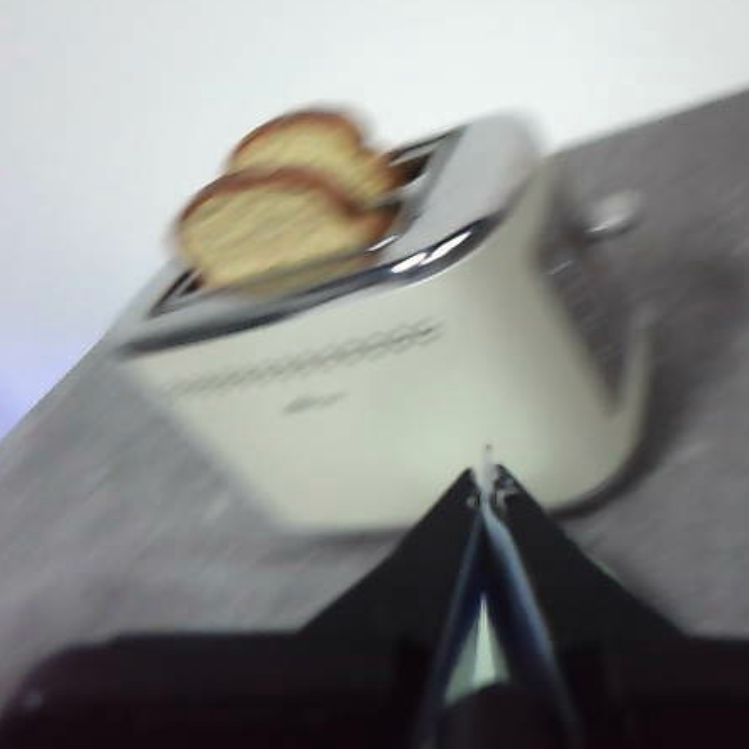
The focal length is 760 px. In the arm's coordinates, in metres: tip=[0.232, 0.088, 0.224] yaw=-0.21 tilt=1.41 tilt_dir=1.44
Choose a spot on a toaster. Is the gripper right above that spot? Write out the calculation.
Toaster: pixel (370, 377)
Spot straight below the gripper: below the image
Offset right in the image ≈ -0.093 m
Offset up in the image ≈ 0.196 m
Image right, in the arm's axes = (cos(yaw), sin(yaw)) = (cos(-0.21), sin(-0.21)) = (0.978, -0.208)
Image up, in the arm's axes = (-sin(yaw), cos(yaw)) = (0.208, 0.978)
Move = offset right · image right + offset up · image up = -0.093 · (0.978, -0.208) + 0.196 · (0.208, 0.978) = (-0.050, 0.211) m
New position = tip + move = (0.232, 0.088) + (-0.050, 0.211) = (0.182, 0.299) m
Distance to move = √((-0.050)² + 0.211²) = 0.217 m
Lined up (within 0.02 m)? 0.217 ≥ 0.02, so no
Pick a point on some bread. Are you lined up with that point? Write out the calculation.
Bread: pixel (268, 222)
Spot straight below the gripper: below the image
Offset right in the image ≈ -0.113 m
Offset up in the image ≈ 0.233 m
Image right, in the arm's axes = (cos(yaw), sin(yaw)) = (cos(-0.21), sin(-0.21)) = (0.978, -0.208)
Image up, in the arm's axes = (-sin(yaw), cos(yaw)) = (0.208, 0.978)
Move = offset right · image right + offset up · image up = -0.113 · (0.978, -0.208) + 0.233 · (0.208, 0.978) = (-0.062, 0.251) m
New position = tip + move = (0.232, 0.088) + (-0.062, 0.251) = (0.170, 0.339) m
Distance to move = √((-0.062)² + 0.251²) = 0.259 m
Lined up (within 0.02 m)? 0.259 ≥ 0.02, so no
